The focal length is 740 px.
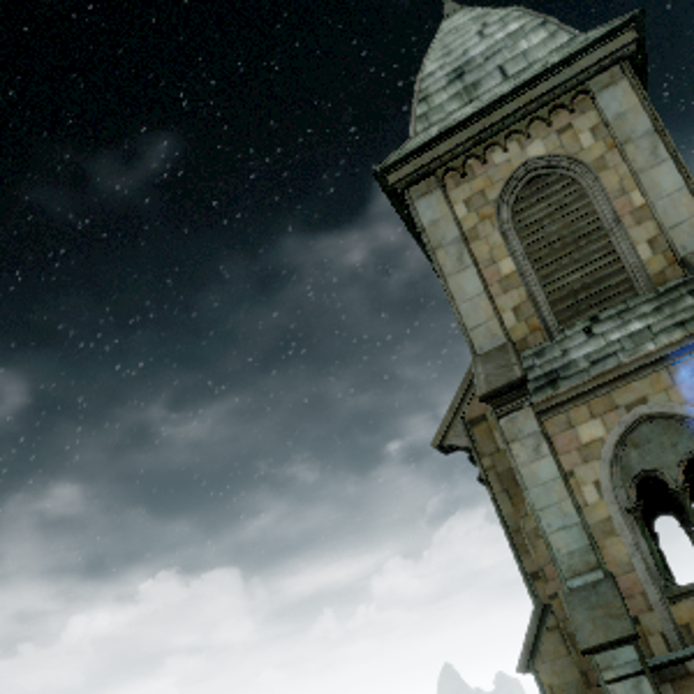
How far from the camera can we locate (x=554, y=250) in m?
16.0

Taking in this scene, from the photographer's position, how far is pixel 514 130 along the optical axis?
17.1 m

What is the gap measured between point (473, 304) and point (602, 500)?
5083 mm

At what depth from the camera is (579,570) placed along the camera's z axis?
41.7 ft

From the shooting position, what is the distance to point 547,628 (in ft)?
43.8

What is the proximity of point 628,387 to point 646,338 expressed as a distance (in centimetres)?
90

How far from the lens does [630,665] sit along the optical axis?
11472 mm

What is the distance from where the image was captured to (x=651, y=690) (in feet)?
36.8

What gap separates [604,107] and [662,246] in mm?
3258

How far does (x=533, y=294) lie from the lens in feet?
51.4

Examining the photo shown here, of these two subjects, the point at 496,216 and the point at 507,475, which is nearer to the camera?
the point at 507,475

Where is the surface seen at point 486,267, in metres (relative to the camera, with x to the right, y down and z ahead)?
(2.90, -1.50, 16.34)

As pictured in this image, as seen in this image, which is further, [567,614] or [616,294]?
[616,294]

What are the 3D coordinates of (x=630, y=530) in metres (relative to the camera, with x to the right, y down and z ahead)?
(4.89, 3.22, 12.64)

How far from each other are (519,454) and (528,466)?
11.1 inches

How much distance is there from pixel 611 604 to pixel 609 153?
29.6 feet

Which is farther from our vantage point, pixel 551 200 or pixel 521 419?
pixel 551 200

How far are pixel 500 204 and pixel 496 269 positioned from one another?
4.56ft

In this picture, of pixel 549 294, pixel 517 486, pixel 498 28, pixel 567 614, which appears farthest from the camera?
pixel 498 28

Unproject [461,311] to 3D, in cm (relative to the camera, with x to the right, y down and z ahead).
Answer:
(238, -61, 1622)

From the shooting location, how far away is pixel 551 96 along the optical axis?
1688cm

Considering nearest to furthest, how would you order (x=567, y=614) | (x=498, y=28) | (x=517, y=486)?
(x=567, y=614), (x=517, y=486), (x=498, y=28)

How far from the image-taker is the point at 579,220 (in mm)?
15977
